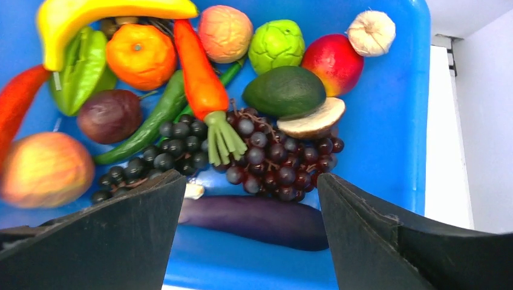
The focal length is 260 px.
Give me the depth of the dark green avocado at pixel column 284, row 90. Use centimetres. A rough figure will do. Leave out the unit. 27
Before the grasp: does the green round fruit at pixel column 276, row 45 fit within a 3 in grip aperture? yes
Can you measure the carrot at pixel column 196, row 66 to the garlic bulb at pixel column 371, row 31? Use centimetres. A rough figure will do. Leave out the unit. 18
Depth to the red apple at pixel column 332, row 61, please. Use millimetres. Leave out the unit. 288
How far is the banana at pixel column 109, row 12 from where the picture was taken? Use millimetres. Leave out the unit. 269
